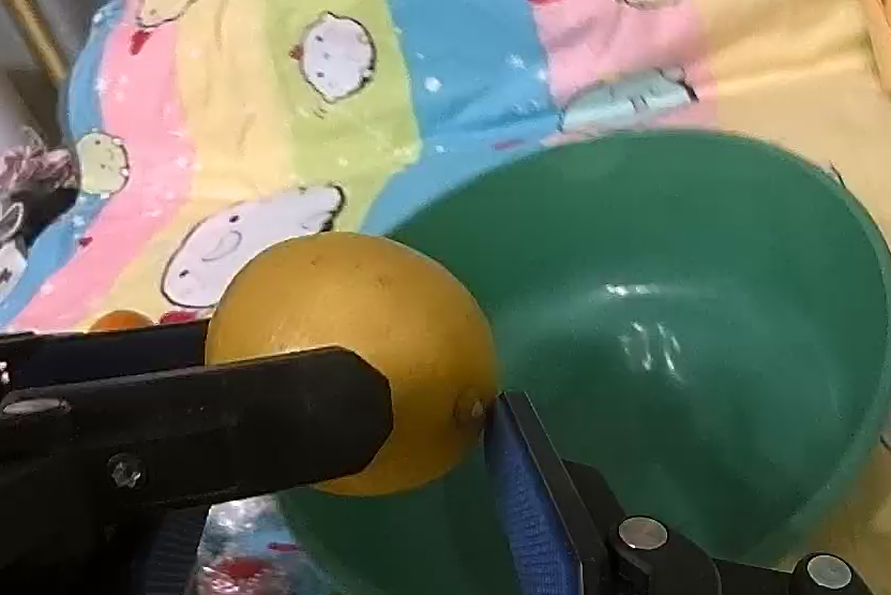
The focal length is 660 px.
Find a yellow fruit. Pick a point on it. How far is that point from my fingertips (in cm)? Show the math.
Where the fingertips would meet: pixel (358, 417), depth ≈ 12.9 cm
Yellow fruit: pixel (360, 294), depth ≈ 11.0 cm
Ahead = object depth - fingertip depth = 11.0 - 12.9 = -1.9 cm
Right of the fingertips ≈ 0.0 cm
Down from the fingertips ≈ -2.7 cm
Total distance = √(ahead² + right² + down²) = √((-1.9)² + 0.0² + (-2.7)²) = 3.3 cm
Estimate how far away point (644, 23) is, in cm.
39.8
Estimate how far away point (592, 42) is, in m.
0.427
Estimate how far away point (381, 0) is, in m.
0.509
